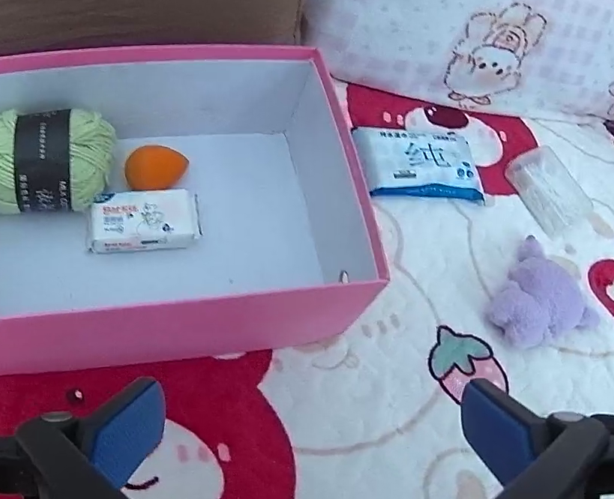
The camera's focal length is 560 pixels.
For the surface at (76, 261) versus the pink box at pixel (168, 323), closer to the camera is the pink box at pixel (168, 323).
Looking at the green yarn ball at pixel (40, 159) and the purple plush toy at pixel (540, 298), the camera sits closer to the green yarn ball.
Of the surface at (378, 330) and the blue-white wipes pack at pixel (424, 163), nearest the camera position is the surface at (378, 330).
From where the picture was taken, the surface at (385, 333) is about 17.4 inches away.
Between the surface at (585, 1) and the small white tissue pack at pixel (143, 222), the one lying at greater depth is the surface at (585, 1).
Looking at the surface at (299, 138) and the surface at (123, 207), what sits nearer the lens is the surface at (123, 207).
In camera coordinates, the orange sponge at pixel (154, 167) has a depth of 16.8 inches.
